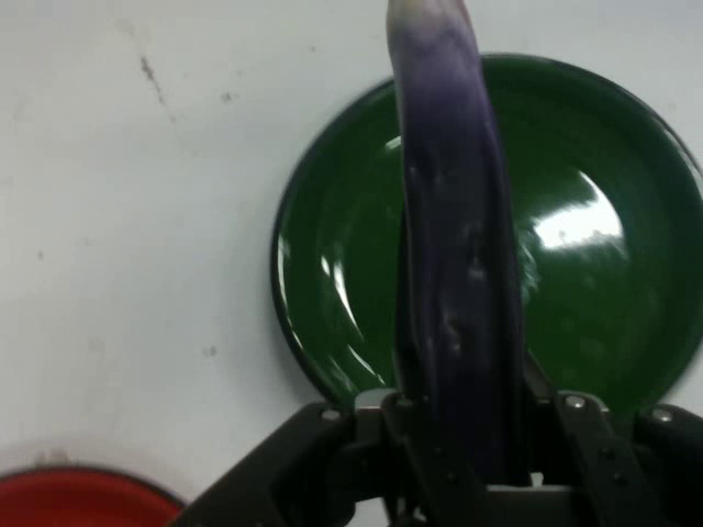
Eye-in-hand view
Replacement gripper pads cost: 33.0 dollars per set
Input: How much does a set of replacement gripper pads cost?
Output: 33.0 dollars
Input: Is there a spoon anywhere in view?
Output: No, there isn't one.
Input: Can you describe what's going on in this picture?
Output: A black robotic gripper is holding a long, dark purple eggplant above a shiny green dish. The dish sits on a white surface with a few scuffs and specks. Part of a red item with a dark rim shows in the lower left corner.
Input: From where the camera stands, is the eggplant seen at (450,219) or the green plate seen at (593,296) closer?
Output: Should be the eggplant.
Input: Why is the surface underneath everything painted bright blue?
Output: The surface is actually white, with some small marks on it.
